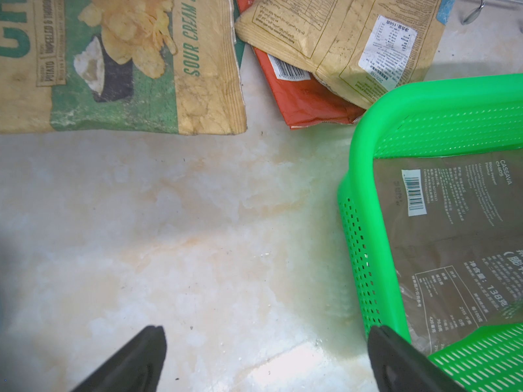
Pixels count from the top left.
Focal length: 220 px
**How far in front of the tool tip does the basket at (489, 113) sit along the gripper's pointing direction, ignoring sideways offset?
A. 29 centimetres B. 14 centimetres**
B

**What's the sideways correction so the jaws line up with the basket at (489, 113)?
A. 20 centimetres to the right B. 20 centimetres to the left**
A

**Which vertical adjustment, up or down in the camera picture, aims the jaws straight at the basket at (489, 113)?
A. up B. down**
A

